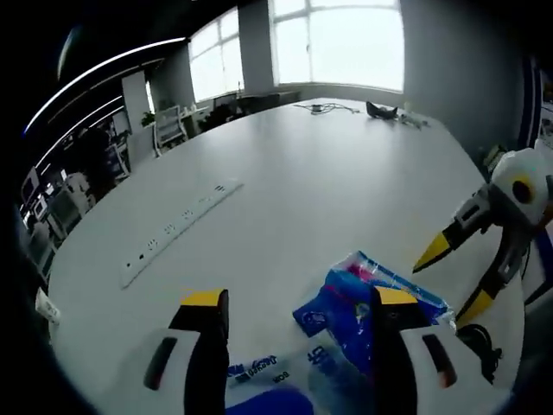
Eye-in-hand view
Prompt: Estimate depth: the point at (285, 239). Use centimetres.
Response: Approximately 23.0 cm.

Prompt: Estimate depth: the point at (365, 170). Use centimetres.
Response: Approximately 35.2 cm.

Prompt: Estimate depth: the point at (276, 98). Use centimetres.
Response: Approximately 189.1 cm.

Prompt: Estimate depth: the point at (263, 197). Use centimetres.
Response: Approximately 30.4 cm.

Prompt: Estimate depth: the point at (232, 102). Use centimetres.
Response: Approximately 219.6 cm.

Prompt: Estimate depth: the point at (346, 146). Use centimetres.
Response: Approximately 46.0 cm.

